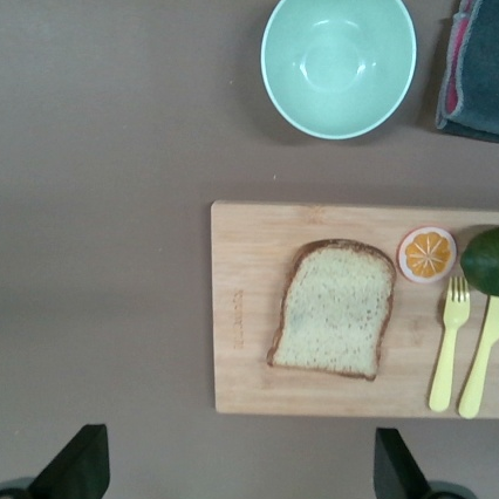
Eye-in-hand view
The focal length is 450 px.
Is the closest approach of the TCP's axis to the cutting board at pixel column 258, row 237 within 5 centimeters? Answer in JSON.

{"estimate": false}

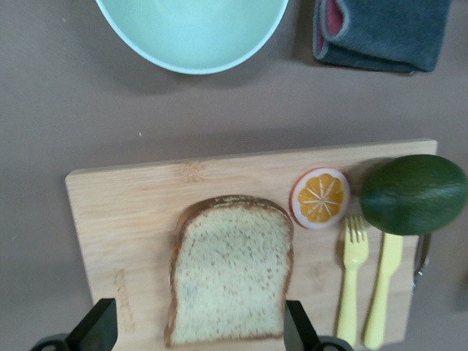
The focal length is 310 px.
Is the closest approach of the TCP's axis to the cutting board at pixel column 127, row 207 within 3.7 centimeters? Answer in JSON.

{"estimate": false}

